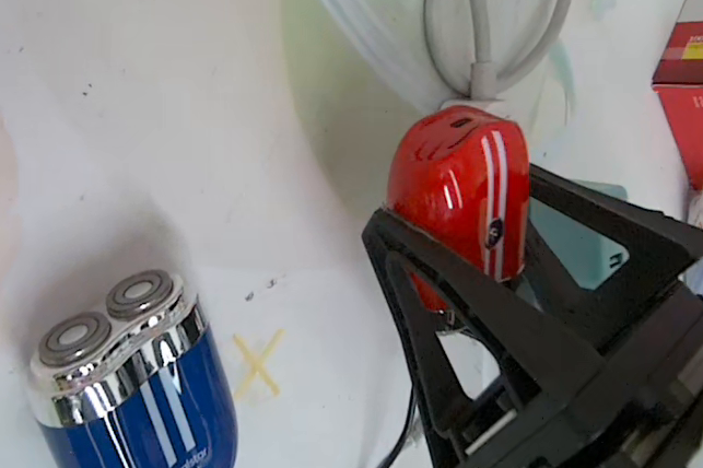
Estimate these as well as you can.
Teleop here, how wide is the red shaver so I can set the jaws in centimetres? Use a full sentence. In reality, the red shaver is 4.9cm wide.
